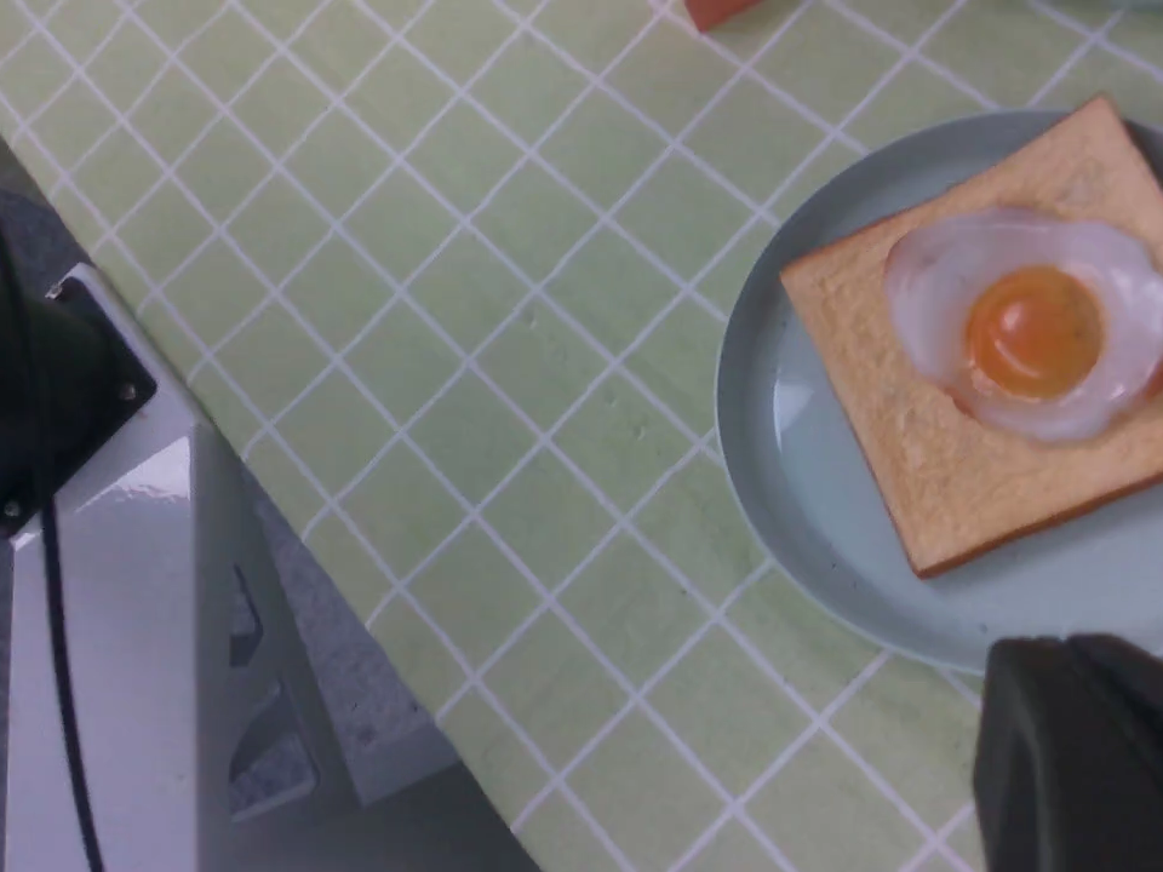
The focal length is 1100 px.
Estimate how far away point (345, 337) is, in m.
0.461
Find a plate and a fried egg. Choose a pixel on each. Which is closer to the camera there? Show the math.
Plate: pixel (852, 533), depth ≈ 36.5 cm
Fried egg: pixel (1033, 328), depth ≈ 32.8 cm
Depths: 32.8 < 36.5
Answer: fried egg
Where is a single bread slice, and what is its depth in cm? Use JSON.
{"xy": [912, 449], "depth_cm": 34.7}
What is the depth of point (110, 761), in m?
0.448
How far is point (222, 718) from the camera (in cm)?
46.0
